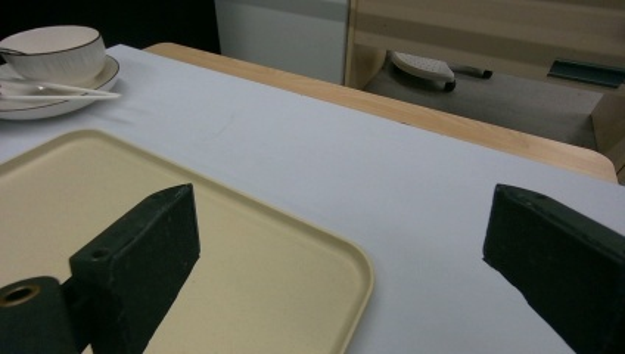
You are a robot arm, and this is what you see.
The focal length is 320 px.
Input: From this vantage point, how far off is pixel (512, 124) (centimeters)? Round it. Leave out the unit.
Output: 150
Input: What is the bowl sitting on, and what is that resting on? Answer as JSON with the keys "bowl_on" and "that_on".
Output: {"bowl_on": "plate", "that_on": "table"}
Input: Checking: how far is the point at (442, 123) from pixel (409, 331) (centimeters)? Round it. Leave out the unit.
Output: 32
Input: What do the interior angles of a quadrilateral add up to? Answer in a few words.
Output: 360 degrees
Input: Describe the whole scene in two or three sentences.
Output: A white tabletop with a wooden edge holds a beige tray, and a white bowl with a dark rim sits on a plate at the upper left. Two dark gripper fingers reach in from the left and right sides of the view. Beyond the table there are pale panels and part of a wheeled base on a grey floor.
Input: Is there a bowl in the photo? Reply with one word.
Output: Yes
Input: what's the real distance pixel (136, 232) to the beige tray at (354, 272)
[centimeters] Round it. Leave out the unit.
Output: 20
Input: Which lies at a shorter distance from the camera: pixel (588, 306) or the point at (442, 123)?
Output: pixel (588, 306)
